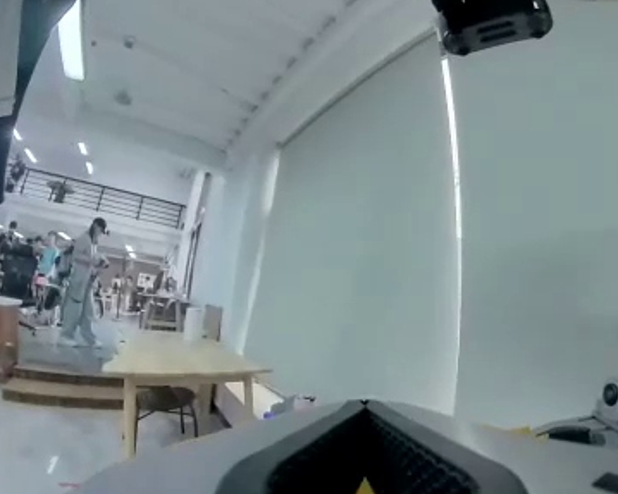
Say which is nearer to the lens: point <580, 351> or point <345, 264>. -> point <580, 351>
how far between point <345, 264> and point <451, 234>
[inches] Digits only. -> 23.5
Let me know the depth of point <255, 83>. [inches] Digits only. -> 85.5
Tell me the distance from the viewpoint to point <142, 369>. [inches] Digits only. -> 39.4
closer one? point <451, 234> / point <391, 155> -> point <451, 234>
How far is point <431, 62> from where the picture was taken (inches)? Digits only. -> 43.5
